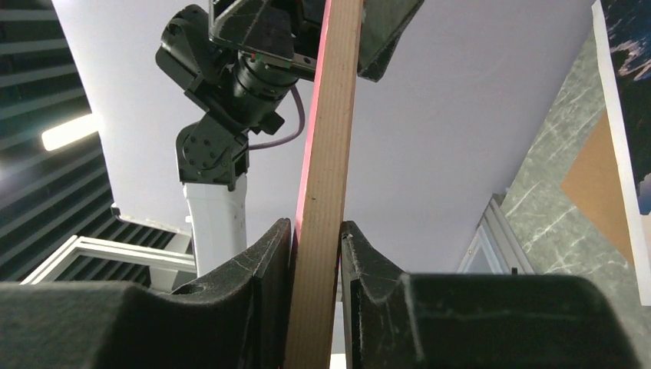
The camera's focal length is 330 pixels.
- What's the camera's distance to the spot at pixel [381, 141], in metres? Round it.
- 0.6 m
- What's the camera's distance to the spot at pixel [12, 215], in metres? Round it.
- 1.9 m
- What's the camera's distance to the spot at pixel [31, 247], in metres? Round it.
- 2.0 m
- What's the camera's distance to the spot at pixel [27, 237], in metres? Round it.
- 2.0 m
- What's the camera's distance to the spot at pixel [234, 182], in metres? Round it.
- 0.4 m
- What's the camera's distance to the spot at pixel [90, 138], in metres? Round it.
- 2.4 m
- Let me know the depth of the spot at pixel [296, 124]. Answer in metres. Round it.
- 0.6 m
